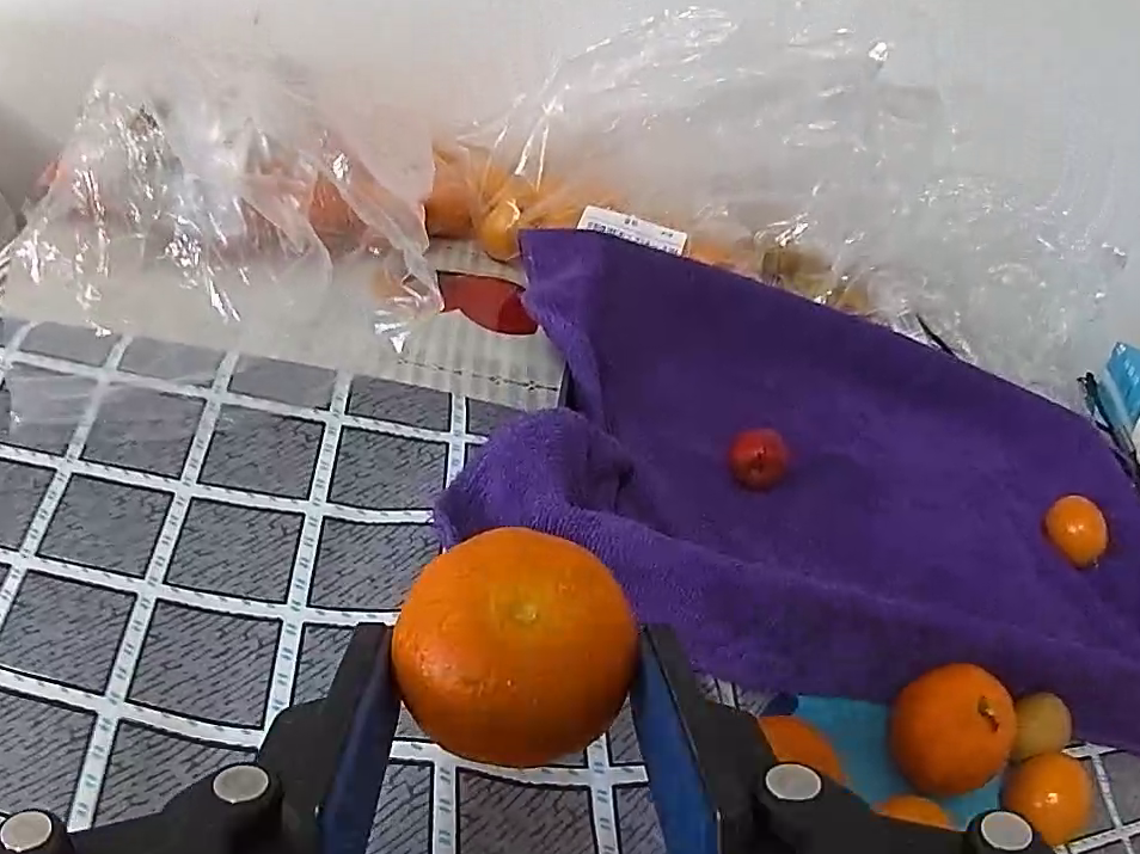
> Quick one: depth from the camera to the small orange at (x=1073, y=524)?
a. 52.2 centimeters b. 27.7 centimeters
b
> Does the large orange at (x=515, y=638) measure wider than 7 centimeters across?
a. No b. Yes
a
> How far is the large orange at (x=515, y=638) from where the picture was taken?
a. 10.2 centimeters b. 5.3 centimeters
a
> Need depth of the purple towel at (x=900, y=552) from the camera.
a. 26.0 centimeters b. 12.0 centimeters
a
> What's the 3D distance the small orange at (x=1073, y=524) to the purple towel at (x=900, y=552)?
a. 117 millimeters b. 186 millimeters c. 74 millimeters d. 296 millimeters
a
